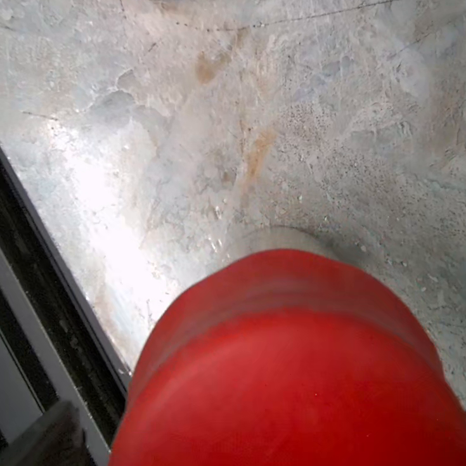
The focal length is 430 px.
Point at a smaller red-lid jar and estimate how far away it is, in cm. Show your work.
Pixel: (290, 409)
Endpoints: (127, 405), (461, 405)
Size in the image = 461 − 127 = 334 px
True size ≈ 5.6 cm
Depth = focal length × true size / size in the image = 430 × 5.6 / 334 = 7.2 cm
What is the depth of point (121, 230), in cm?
19.6
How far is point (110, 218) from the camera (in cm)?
19.6
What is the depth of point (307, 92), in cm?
19.7
